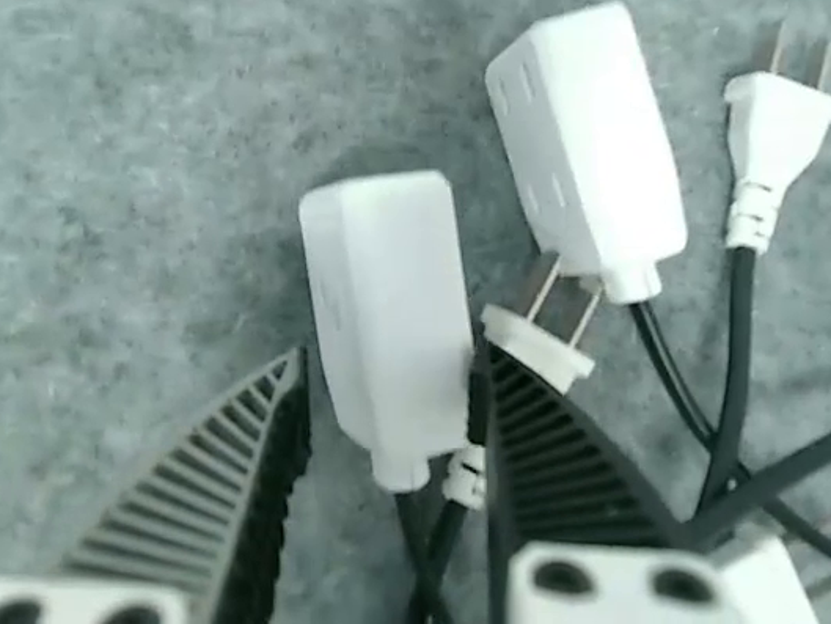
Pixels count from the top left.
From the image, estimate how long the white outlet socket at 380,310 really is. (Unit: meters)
It's about 0.056 m long.

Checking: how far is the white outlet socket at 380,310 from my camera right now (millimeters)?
It's 120 mm away.

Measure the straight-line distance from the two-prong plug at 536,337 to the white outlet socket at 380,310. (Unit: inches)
I get 1.5 in.

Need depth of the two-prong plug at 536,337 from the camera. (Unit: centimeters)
It's about 14.2 cm away.

